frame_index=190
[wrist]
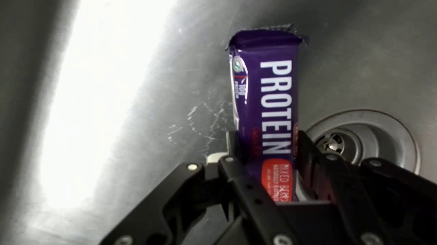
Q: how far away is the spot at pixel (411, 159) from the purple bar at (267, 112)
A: roughly 0.162 meters
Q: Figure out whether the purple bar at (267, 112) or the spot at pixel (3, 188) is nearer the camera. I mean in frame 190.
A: the purple bar at (267, 112)
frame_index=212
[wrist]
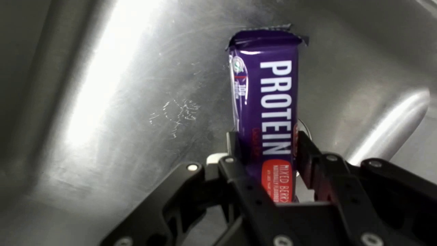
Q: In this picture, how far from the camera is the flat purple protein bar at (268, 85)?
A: roughly 0.135 meters
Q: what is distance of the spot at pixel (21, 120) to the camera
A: roughly 0.270 meters
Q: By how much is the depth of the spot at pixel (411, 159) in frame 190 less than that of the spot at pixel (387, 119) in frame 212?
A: 0.107 meters
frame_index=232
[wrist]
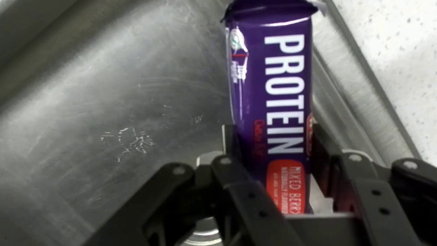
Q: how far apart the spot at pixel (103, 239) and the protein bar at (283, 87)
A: roughly 0.092 meters
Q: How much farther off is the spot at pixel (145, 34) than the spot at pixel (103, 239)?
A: roughly 0.249 meters
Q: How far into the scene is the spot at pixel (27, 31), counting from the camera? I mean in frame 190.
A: roughly 0.160 meters
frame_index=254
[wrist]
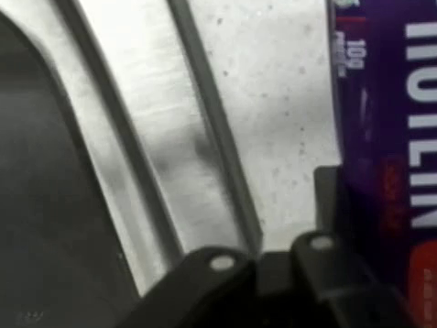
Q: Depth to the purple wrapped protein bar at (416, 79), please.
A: roughly 0.133 meters
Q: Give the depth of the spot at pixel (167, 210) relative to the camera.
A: roughly 0.240 meters
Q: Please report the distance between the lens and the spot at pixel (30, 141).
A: roughly 0.372 meters
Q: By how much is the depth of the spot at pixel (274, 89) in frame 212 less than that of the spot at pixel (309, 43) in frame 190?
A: 0.043 meters
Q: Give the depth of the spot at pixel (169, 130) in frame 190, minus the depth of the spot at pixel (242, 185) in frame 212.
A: 0.099 meters
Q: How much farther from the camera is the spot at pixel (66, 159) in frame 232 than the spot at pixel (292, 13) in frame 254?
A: 0.168 meters
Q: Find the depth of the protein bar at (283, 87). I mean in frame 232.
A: roughly 0.138 meters
